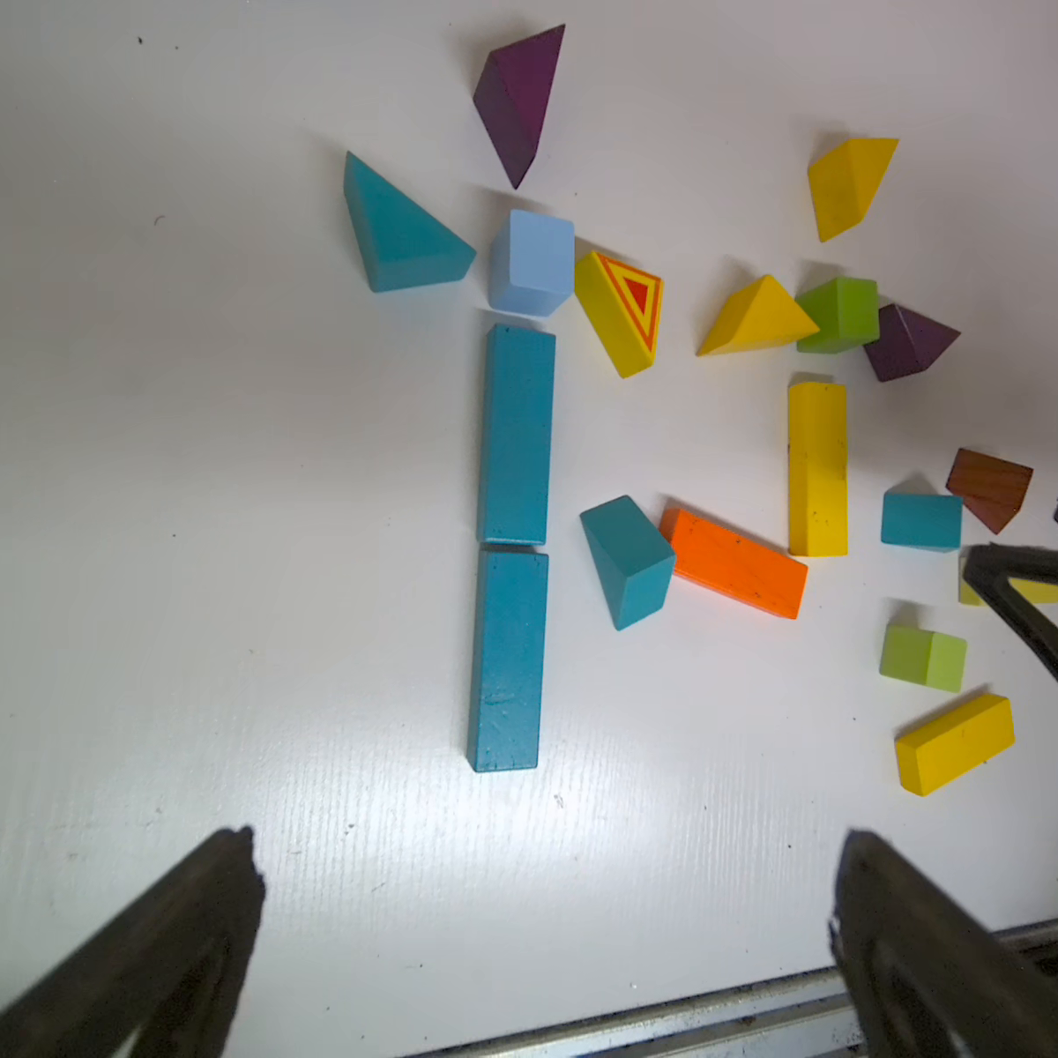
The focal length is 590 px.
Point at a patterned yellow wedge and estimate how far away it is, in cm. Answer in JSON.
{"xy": [621, 310], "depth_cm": 26.6}
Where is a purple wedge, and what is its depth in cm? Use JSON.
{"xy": [519, 99], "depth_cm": 24.6}
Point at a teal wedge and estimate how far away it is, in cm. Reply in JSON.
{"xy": [400, 231], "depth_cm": 22.7}
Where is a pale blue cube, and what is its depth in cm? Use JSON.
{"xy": [532, 262], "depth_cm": 24.7}
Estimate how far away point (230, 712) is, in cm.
23.0
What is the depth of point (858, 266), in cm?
35.3
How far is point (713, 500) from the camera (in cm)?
31.5
